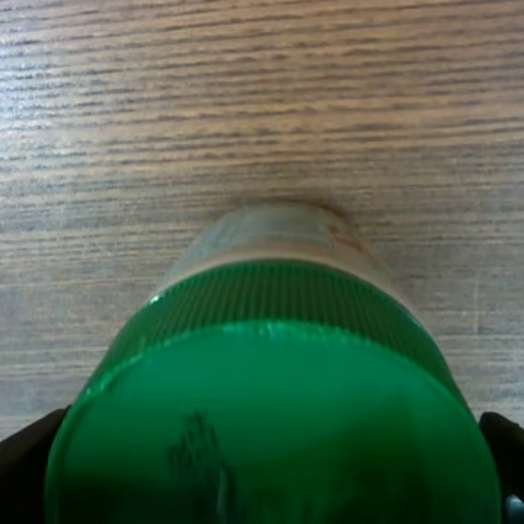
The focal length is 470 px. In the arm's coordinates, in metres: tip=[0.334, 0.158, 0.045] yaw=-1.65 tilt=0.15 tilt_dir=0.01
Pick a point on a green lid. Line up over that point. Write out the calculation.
Green lid: at (268, 408)
Spot straight below the gripper: (279, 321)
Gap right in the image ≈ 0.000 m
Gap up in the image ≈ 0.024 m, after correcting for the viewing angle (in raw pixels, the point is below the landing spot)
Image right, in the arm's axes = (cos(yaw), sin(yaw)) = (cos(-1.65), sin(-1.65)) = (-0.079, -0.997)
Image up, in the arm's axes = (-sin(yaw), cos(yaw)) = (0.997, -0.079)
Move = gap right * image right + gap up * image up = 0.000 * (-0.079, -0.997) + 0.024 * (0.997, -0.079) = (0.024, -0.002) m
Target = tip + move = (0.334, 0.158) + (0.024, -0.002) = (0.358, 0.156) m
Distance to move = sqrt(0.024^2 + (-0.002)^2) = 0.024 m
Lined up already (within 0.02 m)? 0.024 >= 0.02, so no
